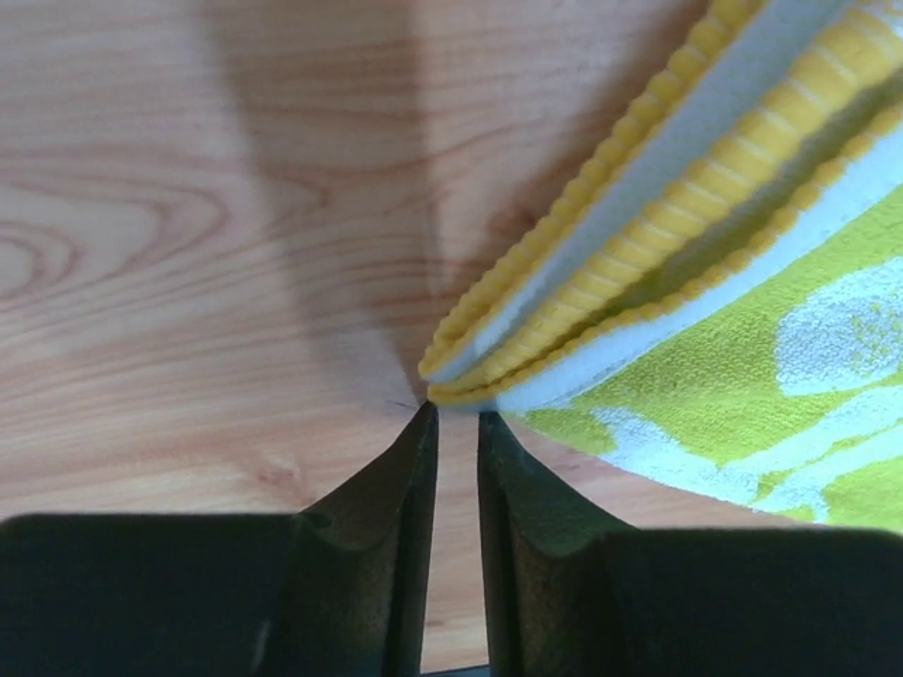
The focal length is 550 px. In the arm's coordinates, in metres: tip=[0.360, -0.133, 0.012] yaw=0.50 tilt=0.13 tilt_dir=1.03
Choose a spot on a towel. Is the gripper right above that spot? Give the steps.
Towel: at (694, 323)
Spot straight below the gripper: (455, 411)
Gap right in the image ~ 0.049 m
Gap up in the image ~ 0.043 m
Image right, in the arm's axes = (cos(yaw), sin(yaw)) = (cos(0.50), sin(0.50)) = (0.878, 0.479)
Image up, in the arm's axes = (-sin(yaw), cos(yaw)) = (-0.479, 0.878)
Move = gap right * image right + gap up * image up = 0.049 * (0.878, 0.479) + 0.043 * (-0.479, 0.878) = (0.022, 0.061) m
Goal = tip + move = (0.360, -0.133) + (0.022, 0.061) = (0.382, -0.072) m
Distance to move = sqrt(0.022**2 + 0.061**2) = 0.065 m
Lined up (within 0.02 m)? 0.065 >= 0.02, so no
